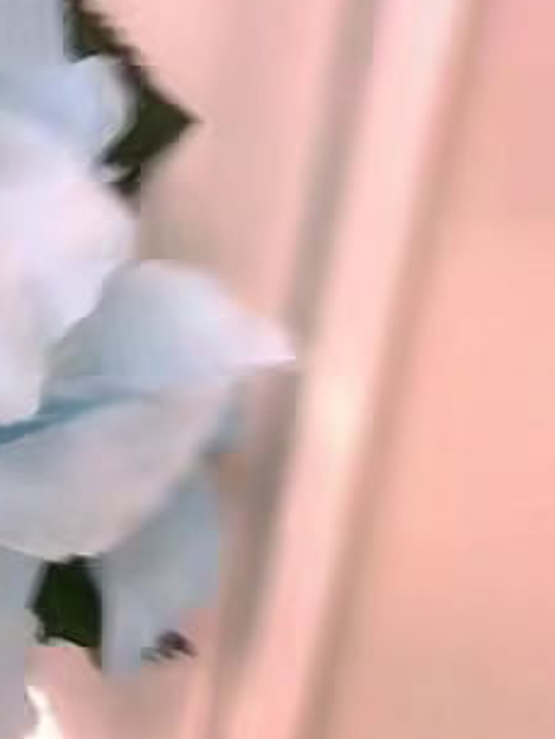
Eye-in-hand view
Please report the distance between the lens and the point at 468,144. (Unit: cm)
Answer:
22.0 centimetres
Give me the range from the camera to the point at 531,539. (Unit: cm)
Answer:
23.3 centimetres
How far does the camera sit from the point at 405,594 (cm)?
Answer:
23.3 centimetres
